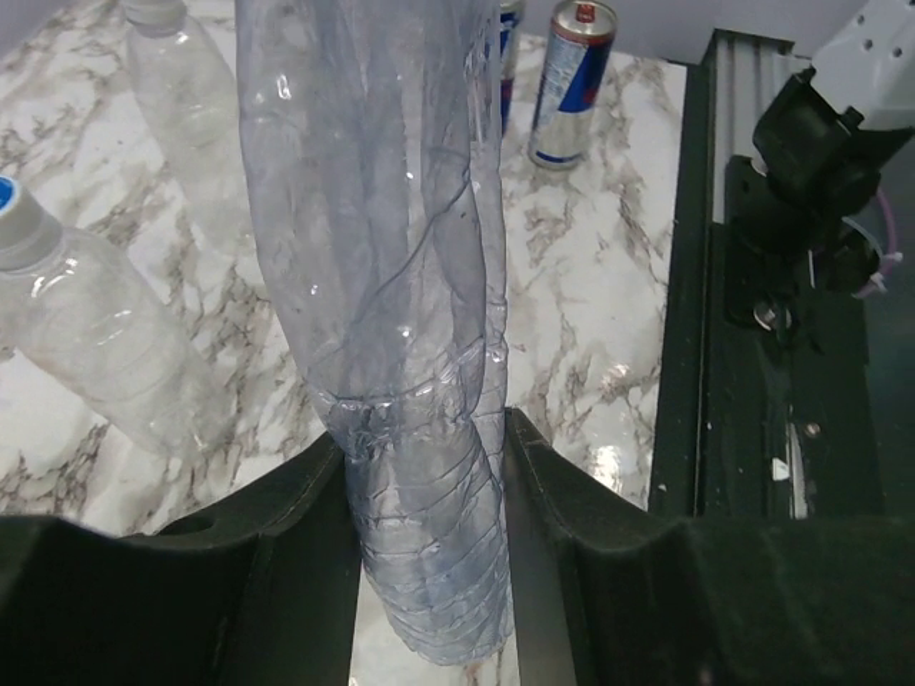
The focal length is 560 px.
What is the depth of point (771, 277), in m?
0.47
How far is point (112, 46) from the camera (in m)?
0.60
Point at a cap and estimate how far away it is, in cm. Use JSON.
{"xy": [30, 232], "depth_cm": 22.1}
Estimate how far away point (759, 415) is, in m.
0.42
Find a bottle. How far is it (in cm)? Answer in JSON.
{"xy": [87, 320], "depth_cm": 25.1}
